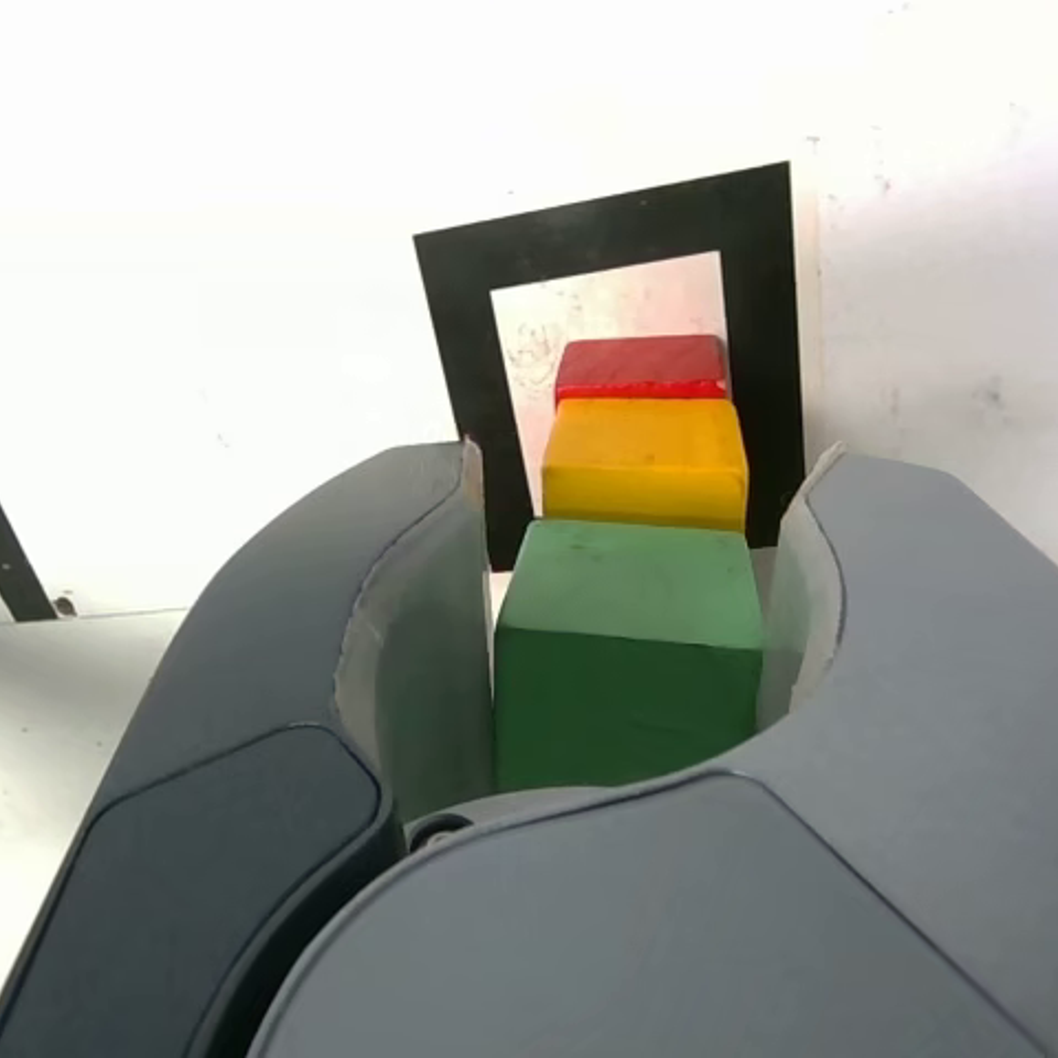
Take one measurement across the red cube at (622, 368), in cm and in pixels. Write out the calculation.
Physical span ≈ 4.1 cm
Edge pixels: (558, 370), (725, 365)
Span in pixels = √((725 − 558)² + (370 − 365)²) = 167 px
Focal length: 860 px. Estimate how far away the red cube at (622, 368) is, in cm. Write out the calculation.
Distance = focal length × physical span / span in pixels = 860 × 4.1 / 167 = 21.1 cm
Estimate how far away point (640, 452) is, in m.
0.176
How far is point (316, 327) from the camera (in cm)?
25.1
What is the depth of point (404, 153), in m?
0.225
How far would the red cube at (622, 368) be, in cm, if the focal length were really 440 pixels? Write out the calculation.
Distance = focal length × physical span / span in pixels = 440 × 4.1 / 167 = 10.8 cm
